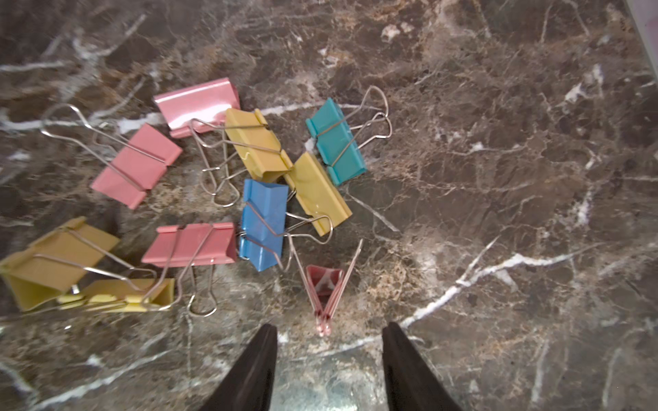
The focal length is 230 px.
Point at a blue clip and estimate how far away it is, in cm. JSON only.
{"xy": [266, 196], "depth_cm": 14.6}
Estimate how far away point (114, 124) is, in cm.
16.9
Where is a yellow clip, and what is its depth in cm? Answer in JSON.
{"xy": [320, 200], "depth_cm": 15.8}
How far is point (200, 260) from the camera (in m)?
0.148
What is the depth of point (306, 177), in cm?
15.9
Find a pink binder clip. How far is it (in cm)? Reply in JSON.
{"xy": [202, 101], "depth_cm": 15.9}
